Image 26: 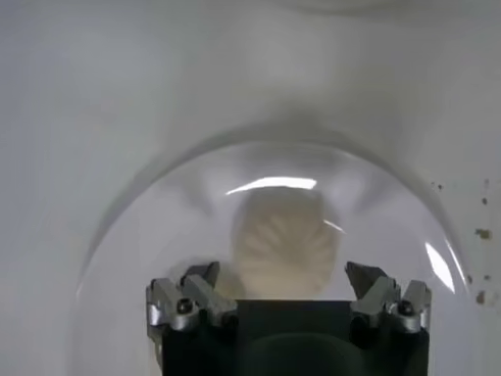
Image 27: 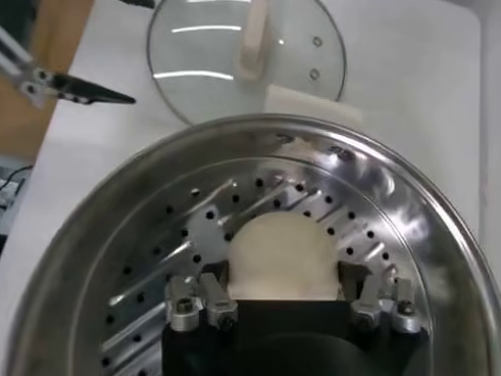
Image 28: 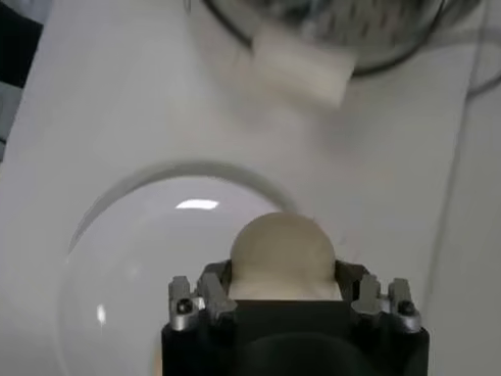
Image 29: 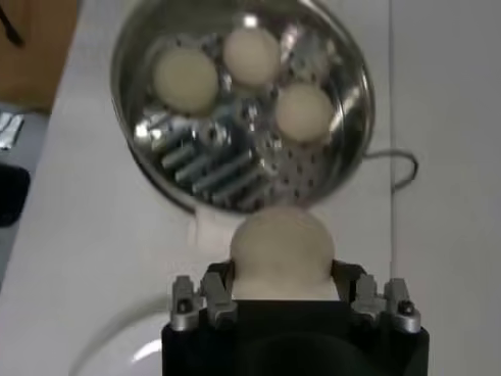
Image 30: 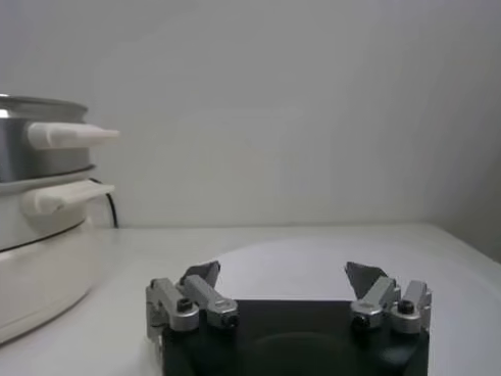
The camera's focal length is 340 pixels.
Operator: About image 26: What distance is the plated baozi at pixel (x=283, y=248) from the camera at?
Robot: 28 cm
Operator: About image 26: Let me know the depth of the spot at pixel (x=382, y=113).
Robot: 29 cm
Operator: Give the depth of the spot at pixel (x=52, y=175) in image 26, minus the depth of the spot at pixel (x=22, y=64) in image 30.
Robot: -39 cm
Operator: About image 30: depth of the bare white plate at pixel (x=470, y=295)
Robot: 33 cm
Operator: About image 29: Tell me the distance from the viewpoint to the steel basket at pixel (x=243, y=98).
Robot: 44 cm
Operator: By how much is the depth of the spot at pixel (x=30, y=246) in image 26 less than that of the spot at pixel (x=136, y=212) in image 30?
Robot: 42 cm
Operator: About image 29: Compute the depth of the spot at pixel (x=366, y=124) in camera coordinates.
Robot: 39 cm
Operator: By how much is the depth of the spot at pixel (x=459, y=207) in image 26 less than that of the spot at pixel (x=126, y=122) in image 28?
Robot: 15 cm
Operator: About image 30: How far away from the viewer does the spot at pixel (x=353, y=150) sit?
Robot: 64 cm
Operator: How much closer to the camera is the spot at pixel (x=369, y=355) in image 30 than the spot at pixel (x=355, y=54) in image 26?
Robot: 16 cm
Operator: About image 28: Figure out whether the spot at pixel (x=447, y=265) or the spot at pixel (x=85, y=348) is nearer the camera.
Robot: the spot at pixel (x=85, y=348)
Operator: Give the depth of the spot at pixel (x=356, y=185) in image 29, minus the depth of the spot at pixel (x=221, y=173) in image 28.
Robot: 15 cm
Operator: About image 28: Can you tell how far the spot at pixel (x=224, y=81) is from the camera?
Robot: 46 cm
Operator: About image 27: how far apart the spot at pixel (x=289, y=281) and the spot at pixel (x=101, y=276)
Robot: 13 cm
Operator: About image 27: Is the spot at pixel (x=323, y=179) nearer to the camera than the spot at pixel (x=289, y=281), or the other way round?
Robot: the spot at pixel (x=289, y=281)
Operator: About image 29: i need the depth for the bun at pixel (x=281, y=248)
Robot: 22 cm
